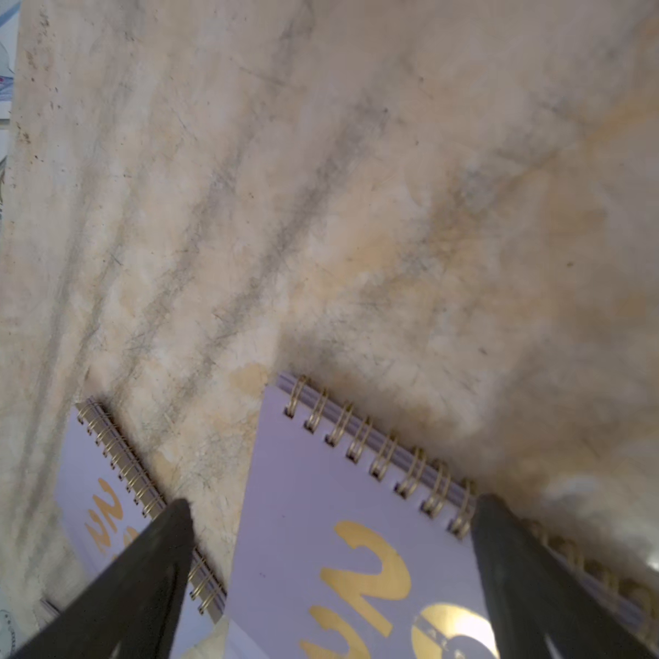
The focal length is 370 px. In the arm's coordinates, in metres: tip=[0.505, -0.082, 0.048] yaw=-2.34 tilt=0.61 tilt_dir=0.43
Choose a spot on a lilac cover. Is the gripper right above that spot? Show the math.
Lilac cover: pixel (308, 488)
Going straight down, the gripper lands at: (376, 477)
Gap right in the image ≈ -0.026 m
Gap up in the image ≈ -0.014 m
Image right, in the arm's axes = (cos(yaw), sin(yaw)) = (cos(-2.34), sin(-2.34)) = (-0.696, -0.718)
Image up, in the arm's axes = (-sin(yaw), cos(yaw)) = (0.718, -0.696)
Move = gap right · image right + gap up · image up = -0.026 · (-0.696, -0.718) + (-0.014) · (0.718, -0.696) = (0.008, 0.028) m
Target = tip + move = (0.505, -0.082) + (0.008, 0.028) = (0.513, -0.054) m
Length of the move = √(0.008² + 0.028²) = 0.029 m
Lined up (within 0.02 m)? 0.029 ≥ 0.02, so no
